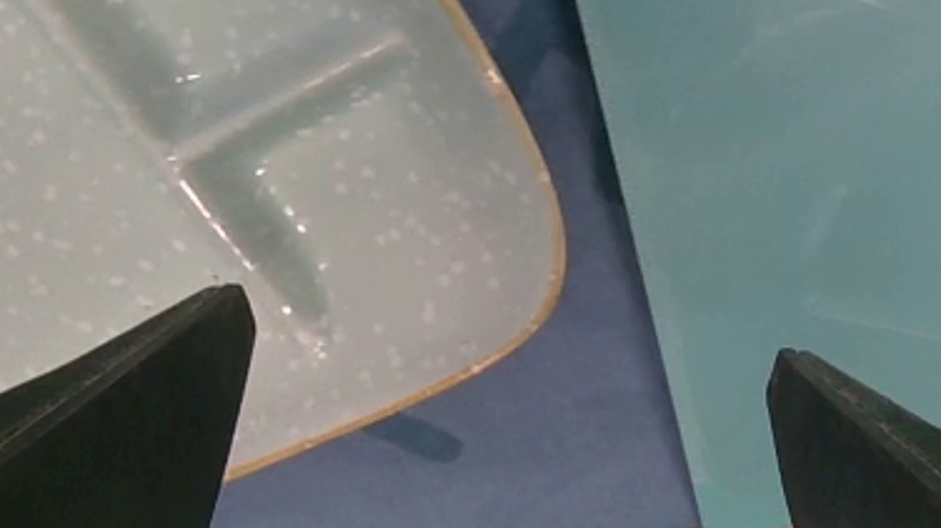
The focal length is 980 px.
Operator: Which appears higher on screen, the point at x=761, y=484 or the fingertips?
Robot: The fingertips are higher in the image.
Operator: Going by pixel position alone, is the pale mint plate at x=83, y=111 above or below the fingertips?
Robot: In the shot, the pale mint plate at x=83, y=111 is above the fingertips.
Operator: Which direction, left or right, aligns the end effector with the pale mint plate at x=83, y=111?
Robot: Left, that's it.
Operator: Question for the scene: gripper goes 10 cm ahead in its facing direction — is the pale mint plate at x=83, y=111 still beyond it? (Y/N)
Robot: N
